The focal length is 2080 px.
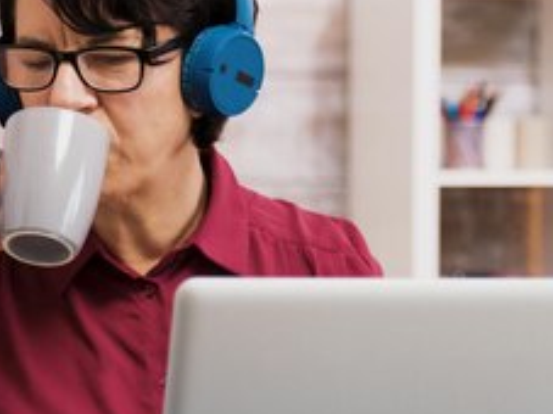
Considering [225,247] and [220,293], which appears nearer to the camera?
[220,293]

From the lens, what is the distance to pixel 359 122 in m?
3.63

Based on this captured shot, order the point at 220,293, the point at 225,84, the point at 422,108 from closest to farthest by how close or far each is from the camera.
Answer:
the point at 220,293, the point at 225,84, the point at 422,108

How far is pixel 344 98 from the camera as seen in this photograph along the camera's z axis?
3.69m

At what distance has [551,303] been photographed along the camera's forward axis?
1314mm

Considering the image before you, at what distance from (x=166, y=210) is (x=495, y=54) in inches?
78.5

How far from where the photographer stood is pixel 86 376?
5.78 feet

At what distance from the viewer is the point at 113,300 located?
181 cm

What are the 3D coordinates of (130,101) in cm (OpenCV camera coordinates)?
(-12, -9, 175)

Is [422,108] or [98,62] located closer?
[98,62]

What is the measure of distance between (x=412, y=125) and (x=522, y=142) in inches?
13.1

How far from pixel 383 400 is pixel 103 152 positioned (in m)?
0.30

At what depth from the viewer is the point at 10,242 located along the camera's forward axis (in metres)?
1.47

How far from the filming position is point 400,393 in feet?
4.26

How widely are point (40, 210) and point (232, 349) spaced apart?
0.77ft

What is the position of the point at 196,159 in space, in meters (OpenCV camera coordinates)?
(-0.07, -0.04, 1.89)

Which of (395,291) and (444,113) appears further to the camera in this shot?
(444,113)

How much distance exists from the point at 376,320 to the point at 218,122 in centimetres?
59

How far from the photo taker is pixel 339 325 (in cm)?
128

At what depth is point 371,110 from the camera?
3574 millimetres

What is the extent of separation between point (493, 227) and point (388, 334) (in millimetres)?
2511

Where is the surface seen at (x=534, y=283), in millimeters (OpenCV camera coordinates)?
(162, 48, 1313)

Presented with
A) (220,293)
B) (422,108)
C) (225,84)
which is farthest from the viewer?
(422,108)
